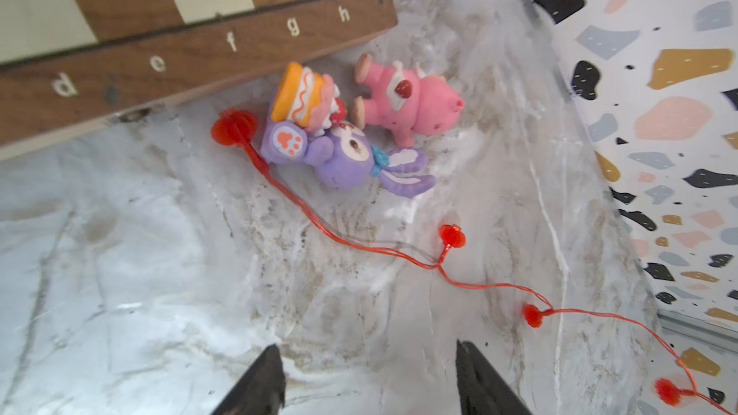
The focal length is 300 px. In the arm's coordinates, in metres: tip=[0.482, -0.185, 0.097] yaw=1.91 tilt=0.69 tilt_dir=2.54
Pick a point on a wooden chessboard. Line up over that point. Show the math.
Wooden chessboard: pixel (138, 8)
Spot straight below the gripper: (291, 278)
Gap right in the picture ≈ -0.058 m
Gap up in the picture ≈ 0.106 m
Picture right, in the arm's axes = (cos(yaw), sin(yaw)) = (cos(1.91), sin(1.91)) = (-0.333, 0.943)
Picture up, in the arm's axes = (-sin(yaw), cos(yaw)) = (-0.943, -0.333)
Move = gap right · picture right + gap up · picture up = -0.058 · (-0.333, 0.943) + 0.106 · (-0.943, -0.333) = (-0.081, -0.090) m
Target = tip + move = (0.482, -0.185) + (-0.081, -0.090) = (0.401, -0.275) m
Length of the move = √((-0.081)² + (-0.090)²) = 0.121 m
Lined up before moving (within 0.02 m)? 0.121 ≥ 0.02, so no
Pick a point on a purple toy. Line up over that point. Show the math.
Purple toy: pixel (338, 154)
Spot straight below the gripper: (291, 278)
Gap right in the picture ≈ 0.012 m
Gap up in the picture ≈ 0.062 m
Picture right, in the arm's axes = (cos(yaw), sin(yaw)) = (cos(1.91), sin(1.91)) = (-0.333, 0.943)
Picture up, in the arm's axes = (-sin(yaw), cos(yaw)) = (-0.943, -0.333)
Move = gap right · picture right + gap up · picture up = 0.012 · (-0.333, 0.943) + 0.062 · (-0.943, -0.333) = (-0.062, -0.009) m
Target = tip + move = (0.482, -0.185) + (-0.062, -0.009) = (0.420, -0.194) m
Length of the move = √((-0.062)² + (-0.009)²) = 0.063 m
Lined up before moving (within 0.02 m)? 0.063 ≥ 0.02, so no
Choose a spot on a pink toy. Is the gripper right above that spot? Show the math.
Pink toy: pixel (411, 100)
Spot straight below the gripper: (291, 278)
Gap right in the picture ≈ 0.058 m
Gap up in the picture ≈ 0.091 m
Picture right, in the arm's axes = (cos(yaw), sin(yaw)) = (cos(1.91), sin(1.91)) = (-0.333, 0.943)
Picture up, in the arm's axes = (-sin(yaw), cos(yaw)) = (-0.943, -0.333)
Move = gap right · picture right + gap up · picture up = 0.058 · (-0.333, 0.943) + 0.091 · (-0.943, -0.333) = (-0.105, 0.024) m
Target = tip + move = (0.482, -0.185) + (-0.105, 0.024) = (0.377, -0.161) m
Length of the move = √((-0.105)² + 0.024²) = 0.108 m
Lined up (within 0.02 m)? 0.108 ≥ 0.02, so no
